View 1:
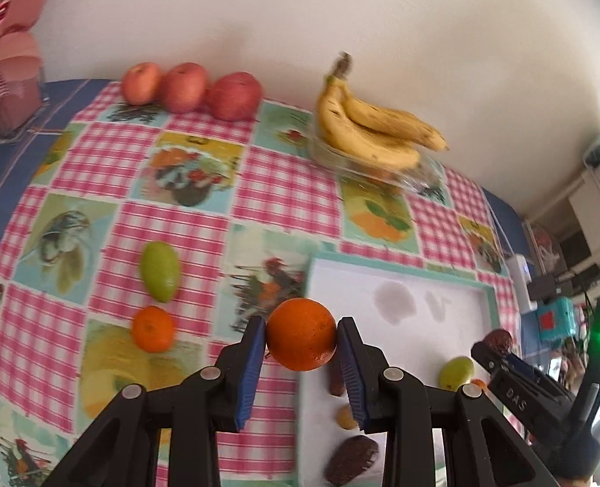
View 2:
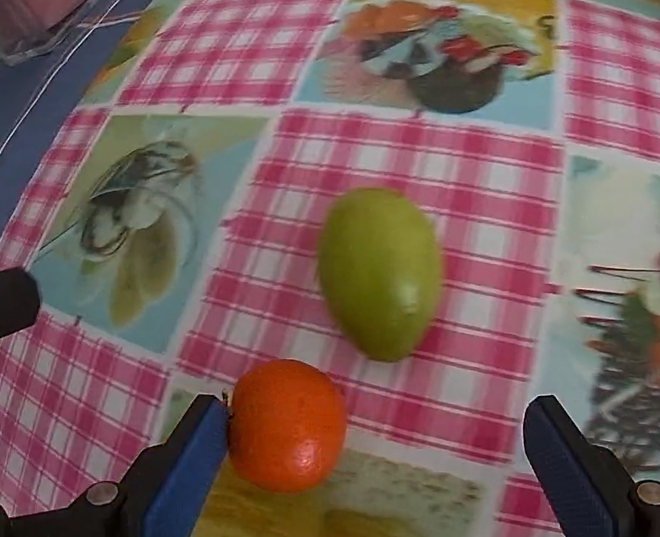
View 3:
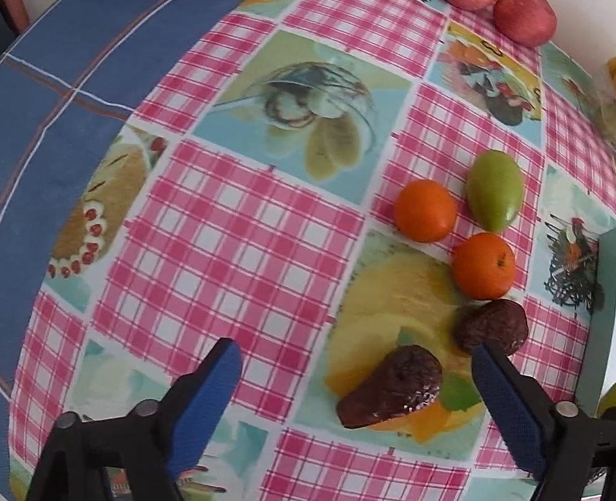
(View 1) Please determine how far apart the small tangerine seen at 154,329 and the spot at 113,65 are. 47.0 centimetres
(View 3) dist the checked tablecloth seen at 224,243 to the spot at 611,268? 28.5 centimetres
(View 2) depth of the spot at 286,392 11.9 centimetres
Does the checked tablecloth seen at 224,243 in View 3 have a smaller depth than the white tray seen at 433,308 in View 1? Yep
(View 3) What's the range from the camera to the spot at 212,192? 17.5 centimetres
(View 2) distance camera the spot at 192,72 23.3 centimetres
